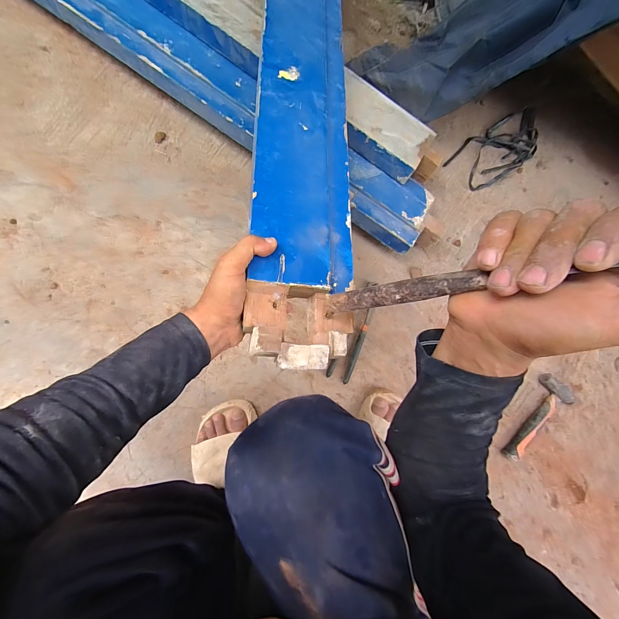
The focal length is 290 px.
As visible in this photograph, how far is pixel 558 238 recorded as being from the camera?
0.554ft

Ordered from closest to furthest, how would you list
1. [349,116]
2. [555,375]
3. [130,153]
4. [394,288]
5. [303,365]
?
1. [394,288]
2. [303,365]
3. [349,116]
4. [130,153]
5. [555,375]

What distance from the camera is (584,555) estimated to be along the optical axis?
2.213 feet

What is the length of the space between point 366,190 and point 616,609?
1.129m

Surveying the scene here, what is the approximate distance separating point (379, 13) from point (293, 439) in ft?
2.966

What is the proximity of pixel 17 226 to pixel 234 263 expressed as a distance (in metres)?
0.590

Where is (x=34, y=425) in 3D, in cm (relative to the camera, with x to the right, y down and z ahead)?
(-20.5, 8.6, 21.4)

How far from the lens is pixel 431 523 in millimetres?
270

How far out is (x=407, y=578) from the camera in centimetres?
27.0

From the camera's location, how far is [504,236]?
19.0cm

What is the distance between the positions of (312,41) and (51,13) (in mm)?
552

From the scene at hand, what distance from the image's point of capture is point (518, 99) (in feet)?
2.156

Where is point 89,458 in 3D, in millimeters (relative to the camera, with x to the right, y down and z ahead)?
(-178, 121, 233)

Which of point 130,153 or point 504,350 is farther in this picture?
point 130,153

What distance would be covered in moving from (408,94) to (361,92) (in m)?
0.096

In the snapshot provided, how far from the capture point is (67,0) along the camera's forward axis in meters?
0.538

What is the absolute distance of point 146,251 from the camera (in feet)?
1.960

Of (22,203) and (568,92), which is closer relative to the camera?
(22,203)

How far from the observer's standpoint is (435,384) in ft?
0.846

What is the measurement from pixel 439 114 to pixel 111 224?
0.708 metres

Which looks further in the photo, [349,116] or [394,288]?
[349,116]

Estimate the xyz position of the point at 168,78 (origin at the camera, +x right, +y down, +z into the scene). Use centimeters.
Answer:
(-26.8, -44.0, 54.8)

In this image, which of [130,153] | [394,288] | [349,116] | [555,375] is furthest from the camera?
[555,375]
